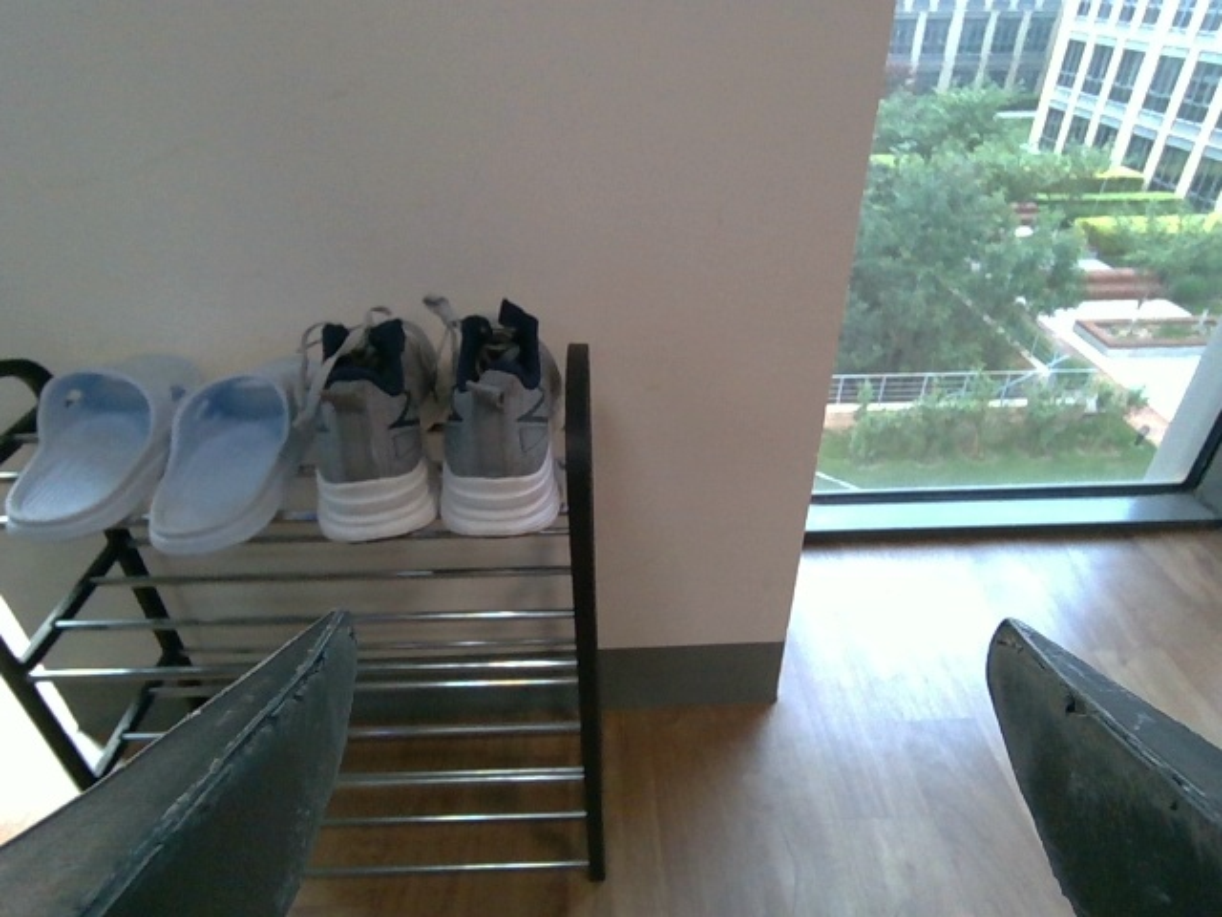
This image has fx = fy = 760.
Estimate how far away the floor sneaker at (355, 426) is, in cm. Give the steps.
Real size ≈ 7.4 cm
Opposite edges: (316, 426), (426, 426)
Size in pixels = 426 - 316 = 110 px
Distance from the camera = focal length · real size / size in pixels = 760 · 7.4 / 110 = 51.1 cm
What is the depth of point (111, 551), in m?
0.740
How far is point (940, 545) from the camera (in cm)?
135.9
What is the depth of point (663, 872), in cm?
84.5
